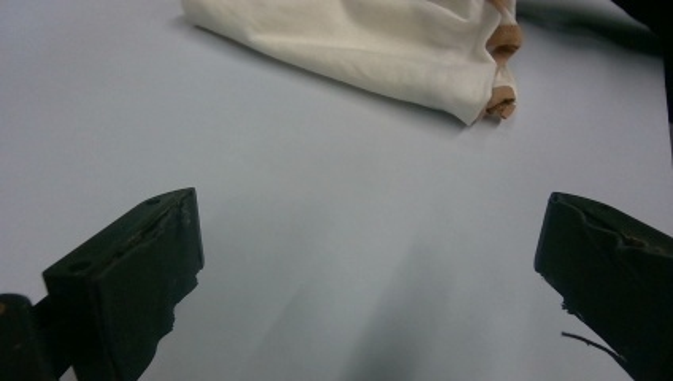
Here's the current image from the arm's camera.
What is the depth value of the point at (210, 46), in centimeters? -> 23.2 cm
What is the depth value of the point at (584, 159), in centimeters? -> 20.8 cm
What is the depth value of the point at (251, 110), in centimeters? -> 19.8 cm
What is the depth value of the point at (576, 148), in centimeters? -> 21.3 cm
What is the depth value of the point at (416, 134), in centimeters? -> 20.2 cm
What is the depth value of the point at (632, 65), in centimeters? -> 29.5 cm
